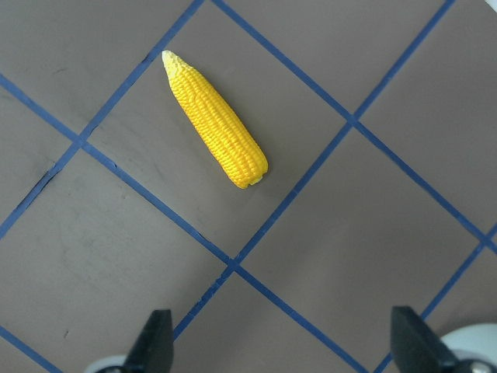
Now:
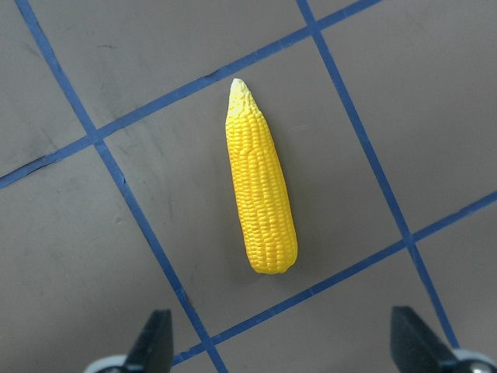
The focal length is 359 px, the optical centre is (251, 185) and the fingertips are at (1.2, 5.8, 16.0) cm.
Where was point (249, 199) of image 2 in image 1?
[210, 133]
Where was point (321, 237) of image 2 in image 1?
[284, 145]
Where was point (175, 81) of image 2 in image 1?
[121, 74]
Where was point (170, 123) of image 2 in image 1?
[131, 107]
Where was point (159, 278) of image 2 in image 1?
[174, 229]
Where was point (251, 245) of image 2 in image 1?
[227, 167]
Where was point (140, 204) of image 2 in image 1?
[135, 178]
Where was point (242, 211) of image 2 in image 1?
[210, 145]
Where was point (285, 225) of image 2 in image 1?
[246, 140]
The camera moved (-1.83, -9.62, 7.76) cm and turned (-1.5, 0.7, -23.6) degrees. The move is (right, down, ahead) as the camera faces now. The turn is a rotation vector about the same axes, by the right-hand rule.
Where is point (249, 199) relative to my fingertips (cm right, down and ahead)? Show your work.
Match in image 1: (210, 133)
Lens distortion: small
With the camera's turn undone = (210, 133) rotated by (1.5, -0.7, 23.6) degrees = (232, 111)
Parallax in y = 111 - 199 = -88 px
Pixels from centre = 111 - 185 = -74 px
Depth = (focal length × move down - pixels from centre × move ahead) / parallax = (359 × (-9.62) - (-74) × 7.76) / (-88) = (-3453.58 - (-574.24)) / (-88) = -2879.34 / (-88) = 32.7 cm
Right of the camera = (x - centre x) × depth / focal length = (249 - 251) × 32.7 / 359 = -0.2 cm
Down from the camera = (y - centre y) × depth / focal length = (199 - 185) × 32.7 / 359 = 1.3 cm
Offset = (right, down, depth) - fingertips = (-0.2, 1.3, 32.7) - (1.2, 5.8, 16.0) = (-1.4, -4.5, 16.7) cm
Between the fingers? no
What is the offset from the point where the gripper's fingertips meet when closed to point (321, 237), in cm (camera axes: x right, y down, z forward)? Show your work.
Match in image 1: (284, 145)
Lens distortion: small
With the camera's turn undone = (284, 145) rotated by (1.5, -0.7, 23.6) degrees = (295, 151)
Parallax in y = 151 - 237 = -86 px
Pixels from centre = 151 - 185 = -34 px
Depth = (focal length × move down - pixels from centre × move ahead) / parallax = (359 × (-9.62) - (-34) × 7.76) / (-86) = (-3453.58 - (-263.84)) / (-86) = -3189.74 / (-86) = 37.1 cm
Right of the camera = (x - centre x) × depth / focal length = (321 - 251) × 37.1 / 359 = 7.2 cm
Down from the camera = (y - centre y) × depth / focal length = (237 - 185) × 37.1 / 359 = 5.4 cm
Offset = (right, down, depth) - fingertips = (7.2, 5.4, 37.1) - (1.2, 5.8, 16.0) = (6.0, -0.4, 21.1) cm
Between the fingers? no
